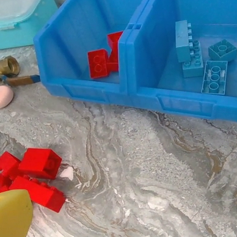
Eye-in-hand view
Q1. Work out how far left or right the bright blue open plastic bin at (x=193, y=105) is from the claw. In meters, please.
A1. right: 0.060 m

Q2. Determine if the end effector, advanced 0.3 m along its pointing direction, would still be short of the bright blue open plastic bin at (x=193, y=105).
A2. no

